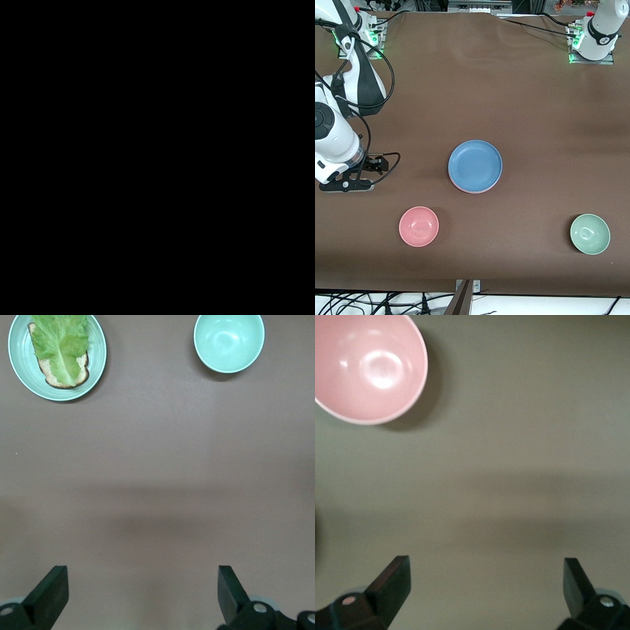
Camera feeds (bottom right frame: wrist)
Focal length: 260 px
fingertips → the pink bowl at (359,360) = 0.294 m
